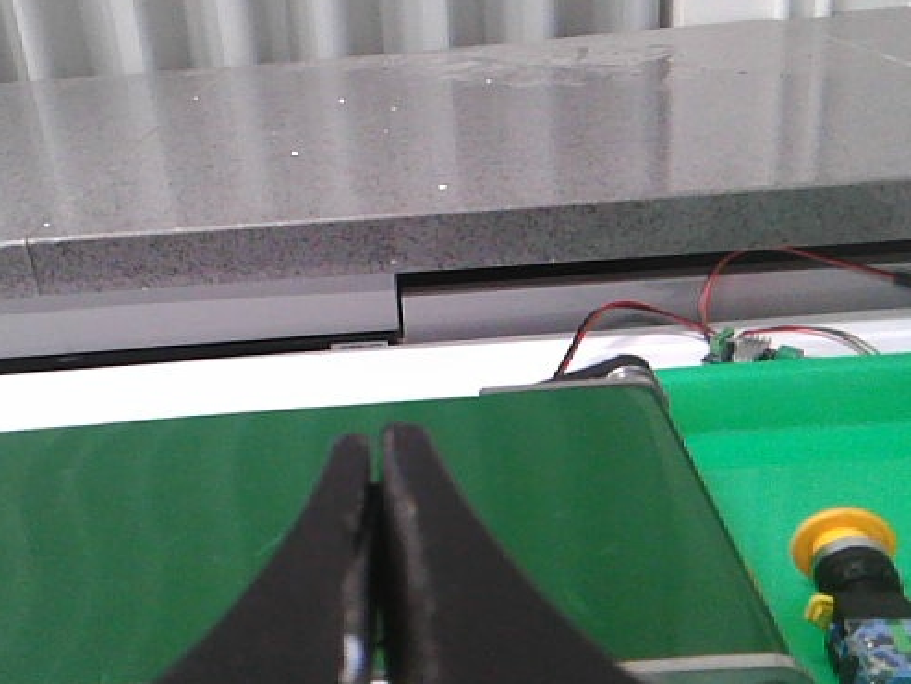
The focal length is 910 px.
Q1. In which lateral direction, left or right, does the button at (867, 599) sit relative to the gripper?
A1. Right

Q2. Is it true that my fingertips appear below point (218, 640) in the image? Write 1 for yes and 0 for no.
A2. 0

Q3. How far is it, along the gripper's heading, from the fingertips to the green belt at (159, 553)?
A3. 16.7 centimeters

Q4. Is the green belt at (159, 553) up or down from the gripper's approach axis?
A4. Down

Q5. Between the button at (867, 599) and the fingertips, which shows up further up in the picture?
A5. The fingertips

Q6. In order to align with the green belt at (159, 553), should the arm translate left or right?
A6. Left

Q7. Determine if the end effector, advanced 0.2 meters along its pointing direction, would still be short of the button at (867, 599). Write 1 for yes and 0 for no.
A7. 0

